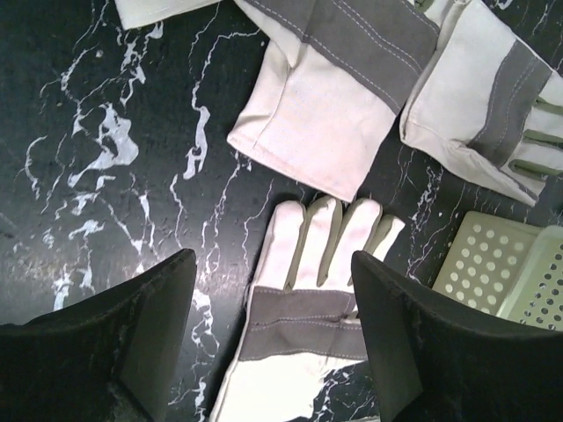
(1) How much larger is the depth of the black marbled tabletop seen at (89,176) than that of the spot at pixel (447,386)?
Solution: roughly 0.158 meters
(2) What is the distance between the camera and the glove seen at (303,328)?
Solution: roughly 0.350 meters
